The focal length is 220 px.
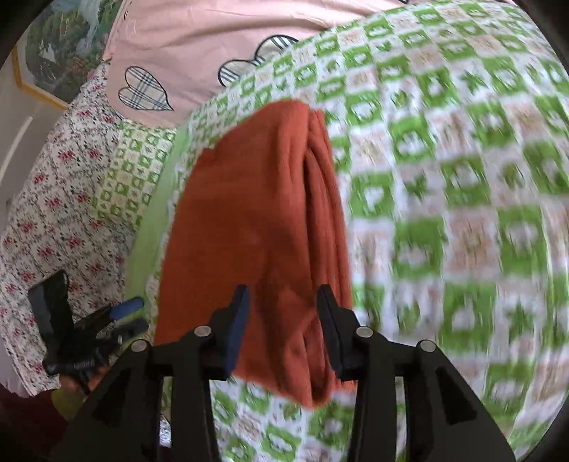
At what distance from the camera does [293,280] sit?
0.139 metres

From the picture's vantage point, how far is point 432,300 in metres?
0.114

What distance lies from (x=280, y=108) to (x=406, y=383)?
9.49 inches

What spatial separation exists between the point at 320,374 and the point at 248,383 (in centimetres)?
10.3

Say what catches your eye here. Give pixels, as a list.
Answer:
- floral cover (46,199)

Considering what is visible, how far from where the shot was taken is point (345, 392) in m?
0.129

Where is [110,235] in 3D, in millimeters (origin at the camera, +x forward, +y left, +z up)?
(532, 548, 4)

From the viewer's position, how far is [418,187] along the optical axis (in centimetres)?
14.2

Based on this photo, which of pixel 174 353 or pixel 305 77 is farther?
pixel 305 77

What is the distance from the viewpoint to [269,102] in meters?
0.280

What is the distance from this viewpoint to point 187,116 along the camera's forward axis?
1.616 feet

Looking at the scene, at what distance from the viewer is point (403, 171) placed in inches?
6.02

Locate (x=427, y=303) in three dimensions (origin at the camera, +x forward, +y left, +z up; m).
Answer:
(0.115, -0.094, -0.043)

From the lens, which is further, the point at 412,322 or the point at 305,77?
the point at 305,77

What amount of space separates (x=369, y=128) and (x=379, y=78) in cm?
6.9

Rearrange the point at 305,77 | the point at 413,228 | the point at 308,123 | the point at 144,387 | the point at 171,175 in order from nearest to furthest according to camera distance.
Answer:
the point at 144,387 → the point at 413,228 → the point at 308,123 → the point at 305,77 → the point at 171,175

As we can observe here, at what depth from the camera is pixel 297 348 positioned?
0.122 metres

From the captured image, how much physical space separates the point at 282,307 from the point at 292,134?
0.446 feet
